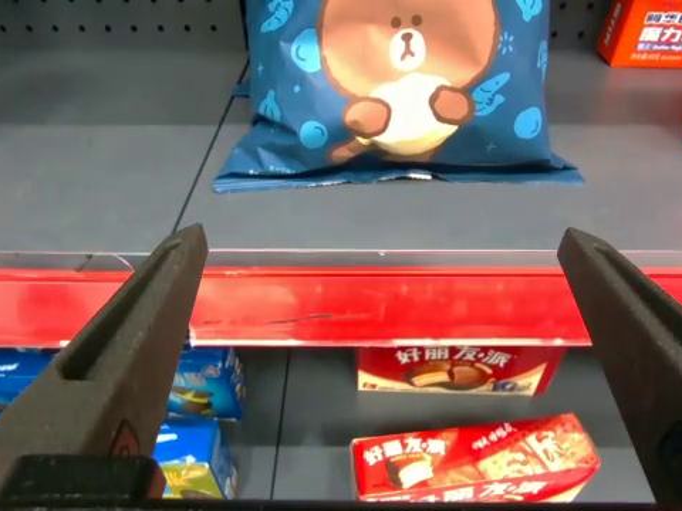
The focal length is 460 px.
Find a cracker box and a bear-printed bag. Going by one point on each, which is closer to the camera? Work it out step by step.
Cracker box: at (527, 460), depth ≈ 44.5 cm
Bear-printed bag: at (398, 83), depth ≈ 22.7 cm
Comparison: 22.7 < 44.5
Answer: bear-printed bag
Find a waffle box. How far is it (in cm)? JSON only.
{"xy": [659, 33], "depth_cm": 40.1}
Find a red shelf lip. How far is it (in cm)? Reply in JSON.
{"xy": [267, 305], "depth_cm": 22.7}
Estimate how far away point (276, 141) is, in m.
0.25
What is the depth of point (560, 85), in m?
0.39
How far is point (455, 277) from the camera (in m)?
0.22
